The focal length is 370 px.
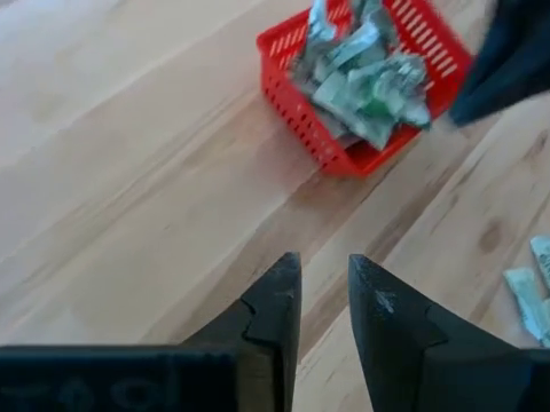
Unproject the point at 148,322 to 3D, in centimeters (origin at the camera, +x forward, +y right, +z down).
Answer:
(23.8, -8.0, 7.4)

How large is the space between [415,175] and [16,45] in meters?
0.310

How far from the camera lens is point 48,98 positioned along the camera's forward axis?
0.252 m

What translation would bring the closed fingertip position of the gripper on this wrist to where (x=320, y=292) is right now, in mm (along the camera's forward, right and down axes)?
(162, 17, 43)

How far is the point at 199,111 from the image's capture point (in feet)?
0.912

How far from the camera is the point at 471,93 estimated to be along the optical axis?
0.707 ft

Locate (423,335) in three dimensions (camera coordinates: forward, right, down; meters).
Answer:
(0.061, 0.025, 0.022)

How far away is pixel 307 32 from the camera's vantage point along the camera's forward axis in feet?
0.843

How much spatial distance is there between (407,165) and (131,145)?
221 mm

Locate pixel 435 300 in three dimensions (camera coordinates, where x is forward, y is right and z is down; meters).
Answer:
(0.295, 0.132, 0.077)

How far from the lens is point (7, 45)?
0.252 meters

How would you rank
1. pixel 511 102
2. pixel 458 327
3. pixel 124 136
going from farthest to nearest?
pixel 124 136 > pixel 511 102 > pixel 458 327

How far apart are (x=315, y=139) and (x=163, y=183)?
0.362 ft

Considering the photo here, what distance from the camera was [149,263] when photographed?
246 mm

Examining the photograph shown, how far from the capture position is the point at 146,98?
269 mm

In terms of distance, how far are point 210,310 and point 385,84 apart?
0.198m

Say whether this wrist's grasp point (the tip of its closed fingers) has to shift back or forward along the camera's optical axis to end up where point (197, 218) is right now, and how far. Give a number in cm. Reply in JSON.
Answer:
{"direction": "forward", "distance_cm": 15.1}

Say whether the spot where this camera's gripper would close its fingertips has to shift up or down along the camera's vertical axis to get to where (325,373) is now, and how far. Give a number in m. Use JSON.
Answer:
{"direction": "down", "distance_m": 0.099}

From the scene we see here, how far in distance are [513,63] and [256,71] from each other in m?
0.180

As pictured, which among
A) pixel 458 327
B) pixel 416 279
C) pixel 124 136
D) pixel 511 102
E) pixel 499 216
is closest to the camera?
pixel 458 327

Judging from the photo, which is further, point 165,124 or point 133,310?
point 165,124

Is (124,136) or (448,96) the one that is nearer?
(124,136)

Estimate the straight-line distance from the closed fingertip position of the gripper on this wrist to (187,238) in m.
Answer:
0.165

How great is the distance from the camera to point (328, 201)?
0.289 meters

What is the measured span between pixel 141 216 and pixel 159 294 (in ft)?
0.173

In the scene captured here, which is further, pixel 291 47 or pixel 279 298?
pixel 291 47

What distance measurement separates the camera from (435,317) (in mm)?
67
